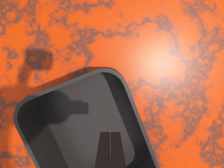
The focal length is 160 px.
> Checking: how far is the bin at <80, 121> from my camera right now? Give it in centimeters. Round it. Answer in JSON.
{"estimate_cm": 27}
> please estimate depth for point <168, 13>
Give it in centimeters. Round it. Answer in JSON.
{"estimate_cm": 25}
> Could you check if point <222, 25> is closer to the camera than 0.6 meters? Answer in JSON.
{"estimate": true}
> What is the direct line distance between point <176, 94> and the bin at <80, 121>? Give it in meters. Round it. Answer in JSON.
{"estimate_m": 0.17}
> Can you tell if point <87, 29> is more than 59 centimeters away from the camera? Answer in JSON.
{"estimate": false}
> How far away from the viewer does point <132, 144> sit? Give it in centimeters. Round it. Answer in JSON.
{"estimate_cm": 27}
